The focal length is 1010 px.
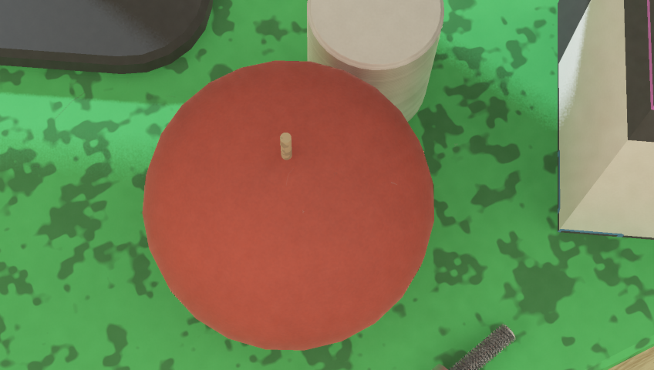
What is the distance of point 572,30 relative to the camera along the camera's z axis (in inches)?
11.86

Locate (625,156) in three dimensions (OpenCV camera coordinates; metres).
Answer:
(0.072, -0.007, 0.243)

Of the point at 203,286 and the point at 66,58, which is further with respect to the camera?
the point at 66,58

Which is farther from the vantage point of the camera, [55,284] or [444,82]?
[444,82]

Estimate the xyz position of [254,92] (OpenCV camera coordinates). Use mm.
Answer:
(-18, -22, 242)

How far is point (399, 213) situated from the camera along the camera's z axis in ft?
0.786

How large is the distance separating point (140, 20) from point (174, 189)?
0.302 feet

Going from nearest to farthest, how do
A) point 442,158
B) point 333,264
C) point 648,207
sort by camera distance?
1. point 333,264
2. point 648,207
3. point 442,158

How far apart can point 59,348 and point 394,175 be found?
0.114m

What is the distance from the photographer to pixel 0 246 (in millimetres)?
296

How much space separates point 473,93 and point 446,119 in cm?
1.3

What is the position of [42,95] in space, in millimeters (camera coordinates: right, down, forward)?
(-89, -28, 313)

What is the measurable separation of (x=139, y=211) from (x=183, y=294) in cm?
6.0

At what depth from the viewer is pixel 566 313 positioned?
0.292m

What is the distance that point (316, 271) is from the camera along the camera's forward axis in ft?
0.761

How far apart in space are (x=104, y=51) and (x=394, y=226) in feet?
0.394

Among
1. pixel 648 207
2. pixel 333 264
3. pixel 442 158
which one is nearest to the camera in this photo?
pixel 333 264

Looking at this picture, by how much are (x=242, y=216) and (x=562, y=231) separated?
11.3cm

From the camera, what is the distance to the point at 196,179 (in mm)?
235

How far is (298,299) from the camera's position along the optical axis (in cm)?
23.4

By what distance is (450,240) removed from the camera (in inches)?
11.77

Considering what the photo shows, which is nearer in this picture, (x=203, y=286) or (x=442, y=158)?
(x=203, y=286)

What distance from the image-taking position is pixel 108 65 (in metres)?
0.309
